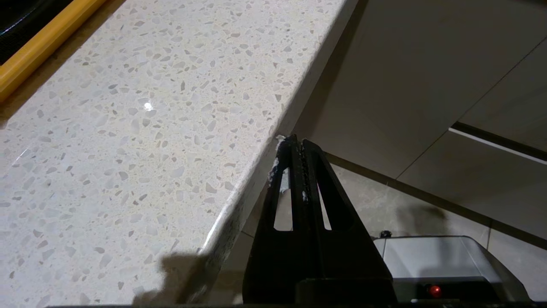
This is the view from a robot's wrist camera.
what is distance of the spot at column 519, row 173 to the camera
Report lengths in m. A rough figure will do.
0.62 meters
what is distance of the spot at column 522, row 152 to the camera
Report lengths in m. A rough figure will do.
0.57 meters
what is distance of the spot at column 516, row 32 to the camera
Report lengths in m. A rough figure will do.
0.39 meters
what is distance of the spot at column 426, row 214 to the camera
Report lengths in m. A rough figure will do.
0.95 meters
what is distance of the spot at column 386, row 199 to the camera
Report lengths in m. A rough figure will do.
0.98 meters
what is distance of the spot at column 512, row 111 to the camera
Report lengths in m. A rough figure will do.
0.50 meters
